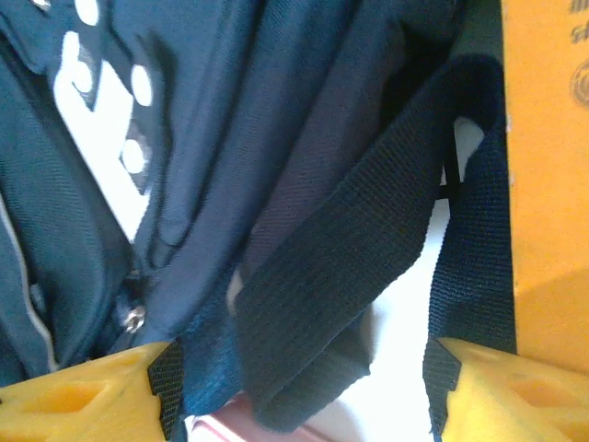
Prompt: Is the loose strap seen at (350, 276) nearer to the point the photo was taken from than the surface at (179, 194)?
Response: Yes

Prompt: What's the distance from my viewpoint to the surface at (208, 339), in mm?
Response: 131 millimetres

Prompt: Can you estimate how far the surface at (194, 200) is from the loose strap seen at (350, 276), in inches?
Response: 2.8 inches

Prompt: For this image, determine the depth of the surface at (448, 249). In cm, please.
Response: 9.7 centimetres

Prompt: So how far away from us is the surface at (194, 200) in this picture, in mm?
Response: 134 millimetres

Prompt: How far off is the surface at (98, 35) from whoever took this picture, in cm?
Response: 15.9 centimetres

